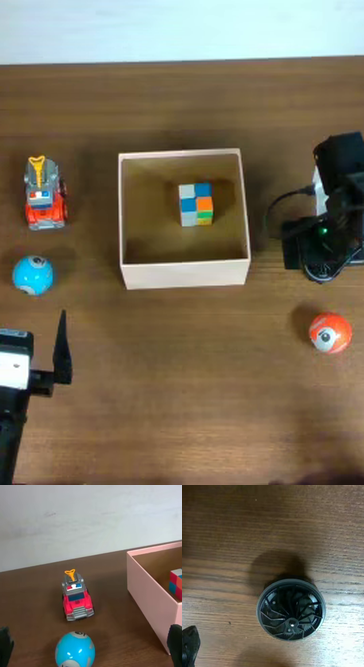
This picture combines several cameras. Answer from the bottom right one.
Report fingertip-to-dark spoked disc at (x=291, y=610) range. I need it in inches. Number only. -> 1.1
